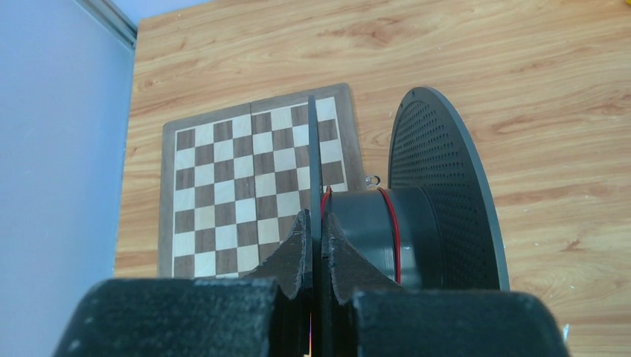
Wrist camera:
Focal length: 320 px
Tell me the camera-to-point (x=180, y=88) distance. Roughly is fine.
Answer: 537 mm, roughly.
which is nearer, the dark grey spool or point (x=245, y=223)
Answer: Going with the dark grey spool.
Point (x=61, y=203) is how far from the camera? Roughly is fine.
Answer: That's 437 mm.
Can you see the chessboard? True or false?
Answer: True
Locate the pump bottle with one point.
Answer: I can't find the pump bottle in this picture.
